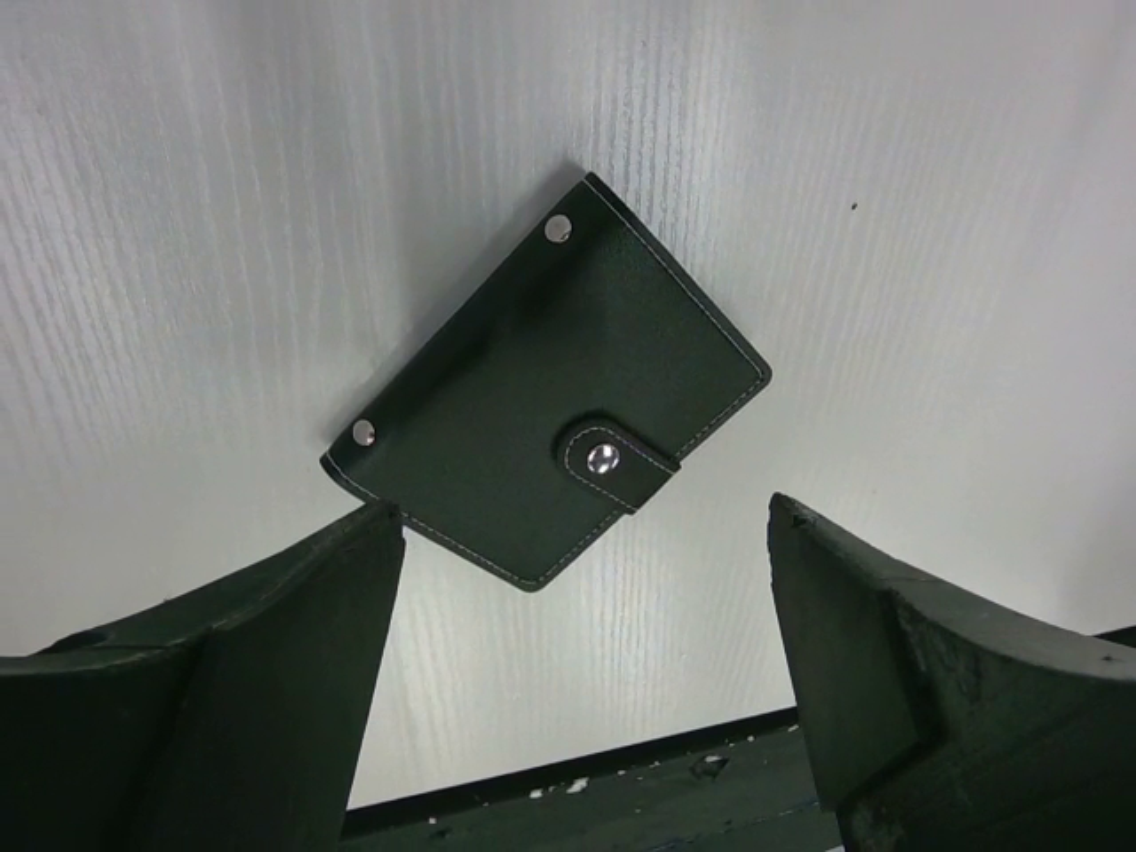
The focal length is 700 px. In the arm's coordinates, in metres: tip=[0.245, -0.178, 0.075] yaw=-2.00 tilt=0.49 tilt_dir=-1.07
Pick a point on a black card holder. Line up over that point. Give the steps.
Black card holder: at (561, 394)
Spot straight below the gripper: (529, 418)
Offset right in the picture ≈ 0.010 m
Offset up in the picture ≈ 0.005 m
Picture right, in the arm's axes = (cos(yaw), sin(yaw)) = (cos(-2.00), sin(-2.00)) = (-0.416, -0.909)
Picture up, in the arm's axes = (-sin(yaw), cos(yaw)) = (0.909, -0.416)
Move = offset right × picture right + offset up × picture up = 0.010 × (-0.416, -0.909) + 0.005 × (0.909, -0.416) = (0.000, -0.011) m
Target = tip + move = (0.245, -0.178) + (0.000, -0.011) = (0.245, -0.189) m
Length of the move = √(0.000² + (-0.011)²) = 0.011 m
Lined up before the move (within 0.02 m)? 0.011 < 0.02, so yes
